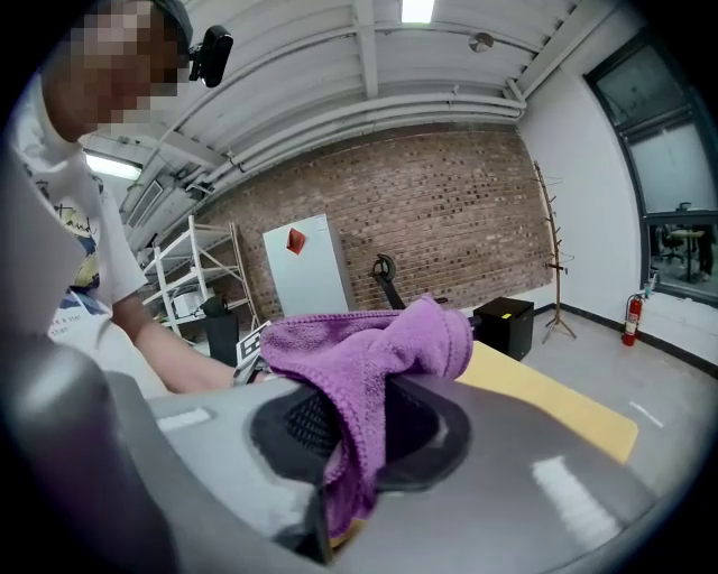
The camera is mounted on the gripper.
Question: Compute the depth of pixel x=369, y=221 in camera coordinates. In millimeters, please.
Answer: 1640 mm.

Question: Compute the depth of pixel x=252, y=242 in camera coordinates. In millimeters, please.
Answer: 1781 mm.

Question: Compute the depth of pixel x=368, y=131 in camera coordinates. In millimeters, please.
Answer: 1456 mm.

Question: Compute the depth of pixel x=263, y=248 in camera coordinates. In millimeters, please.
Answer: 1782 mm.

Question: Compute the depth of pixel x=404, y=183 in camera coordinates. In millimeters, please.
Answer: 1540 mm.

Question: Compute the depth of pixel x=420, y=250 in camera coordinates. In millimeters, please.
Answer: 1636 mm.

